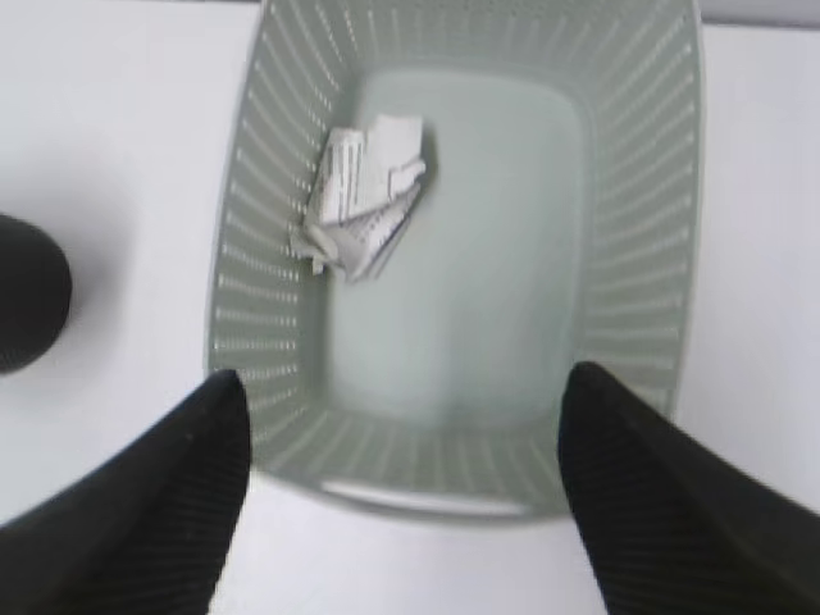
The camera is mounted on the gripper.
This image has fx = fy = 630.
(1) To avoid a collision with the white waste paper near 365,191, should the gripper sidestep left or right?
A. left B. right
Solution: B
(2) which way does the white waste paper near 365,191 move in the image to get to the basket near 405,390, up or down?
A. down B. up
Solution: A
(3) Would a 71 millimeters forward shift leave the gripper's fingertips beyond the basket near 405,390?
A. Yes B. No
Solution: B
